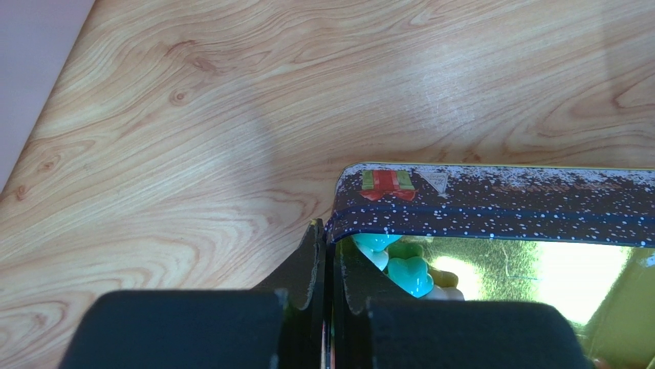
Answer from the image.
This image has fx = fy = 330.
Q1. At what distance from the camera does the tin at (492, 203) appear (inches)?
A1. 4.3 inches

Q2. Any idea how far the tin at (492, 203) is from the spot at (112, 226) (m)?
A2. 0.180 metres

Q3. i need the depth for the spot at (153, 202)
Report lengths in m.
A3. 0.170 metres

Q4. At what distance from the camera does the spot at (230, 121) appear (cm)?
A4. 15.8 centimetres

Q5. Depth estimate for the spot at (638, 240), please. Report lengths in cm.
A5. 9.5 centimetres

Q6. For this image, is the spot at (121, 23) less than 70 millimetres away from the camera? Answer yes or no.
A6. No

